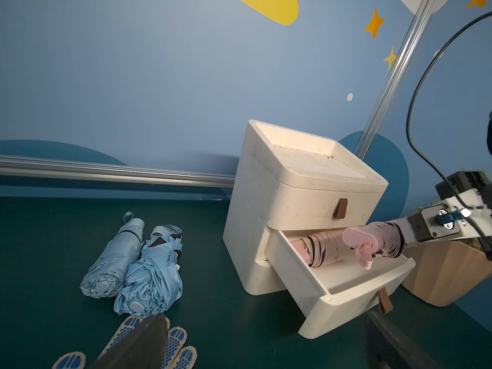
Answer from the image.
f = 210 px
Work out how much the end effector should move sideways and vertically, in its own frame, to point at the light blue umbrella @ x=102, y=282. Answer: Left: 9.2 inches / down: 5.7 inches.
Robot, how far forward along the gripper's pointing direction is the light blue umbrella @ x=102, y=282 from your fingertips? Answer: 6.1 inches.
